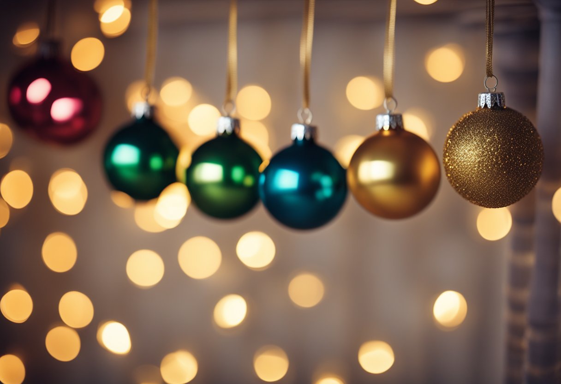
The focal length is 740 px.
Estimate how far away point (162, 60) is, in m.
0.650
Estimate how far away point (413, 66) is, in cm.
59.5
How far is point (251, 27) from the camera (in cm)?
62.9
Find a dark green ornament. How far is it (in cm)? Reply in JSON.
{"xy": [303, 182], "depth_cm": 46.0}
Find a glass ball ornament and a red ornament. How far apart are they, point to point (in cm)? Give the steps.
Glass ball ornament: pixel (493, 153), depth ≈ 42.5 cm
Red ornament: pixel (54, 99), depth ≈ 51.7 cm
Offset in the image plane ≈ 28.5 cm
Depth offset = 51.7 - 42.5 = 9.2 cm
Straight-line distance = √(offset in the image plane² + depth offset²) = √(28.5² + 9.2²) = 29.9 cm
